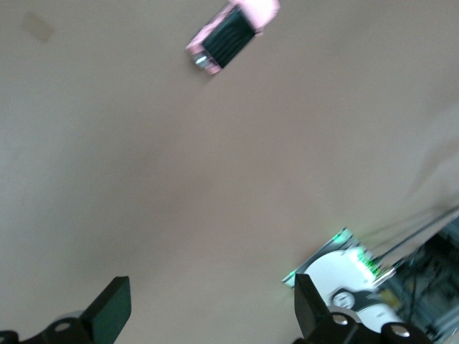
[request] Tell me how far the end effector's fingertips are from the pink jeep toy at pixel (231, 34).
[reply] about 334mm
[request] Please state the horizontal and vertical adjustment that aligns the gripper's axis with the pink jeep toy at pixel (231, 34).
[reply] 9mm to the right, 235mm up
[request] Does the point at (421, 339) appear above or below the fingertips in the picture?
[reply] below
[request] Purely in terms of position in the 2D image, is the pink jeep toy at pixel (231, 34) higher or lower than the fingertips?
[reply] higher
